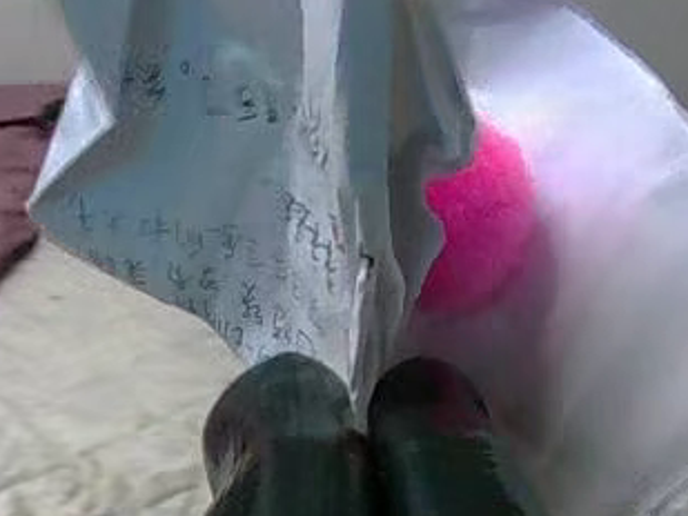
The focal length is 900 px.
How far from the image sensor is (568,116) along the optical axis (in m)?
0.114

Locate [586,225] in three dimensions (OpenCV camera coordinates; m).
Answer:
(0.029, -0.004, 0.111)

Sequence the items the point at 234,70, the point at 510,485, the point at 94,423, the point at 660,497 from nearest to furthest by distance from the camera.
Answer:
the point at 510,485 → the point at 660,497 → the point at 234,70 → the point at 94,423

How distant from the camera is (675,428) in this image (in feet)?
0.323

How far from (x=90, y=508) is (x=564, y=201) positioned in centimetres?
62.3

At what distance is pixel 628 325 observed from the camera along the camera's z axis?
10.6 centimetres

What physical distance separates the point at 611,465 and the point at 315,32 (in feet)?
0.195

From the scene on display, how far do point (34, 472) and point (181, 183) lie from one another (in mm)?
637

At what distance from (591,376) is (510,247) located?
0.019 metres

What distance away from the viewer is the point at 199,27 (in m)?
0.123

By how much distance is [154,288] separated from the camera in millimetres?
146

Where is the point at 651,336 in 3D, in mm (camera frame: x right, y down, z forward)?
(34, 9, 103)

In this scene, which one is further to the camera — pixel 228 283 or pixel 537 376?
pixel 228 283

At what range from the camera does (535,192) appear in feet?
0.381

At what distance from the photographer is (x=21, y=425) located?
2.492ft

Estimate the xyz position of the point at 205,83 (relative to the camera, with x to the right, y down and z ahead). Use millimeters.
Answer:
(-19, -24, 126)

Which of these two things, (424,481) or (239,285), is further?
(239,285)

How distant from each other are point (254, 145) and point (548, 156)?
3.9 cm

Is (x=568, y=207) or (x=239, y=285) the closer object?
(x=568, y=207)

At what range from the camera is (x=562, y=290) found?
0.371 feet

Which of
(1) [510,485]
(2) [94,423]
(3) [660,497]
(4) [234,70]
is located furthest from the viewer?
(2) [94,423]

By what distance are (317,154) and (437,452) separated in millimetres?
46

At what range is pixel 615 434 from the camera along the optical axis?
105mm
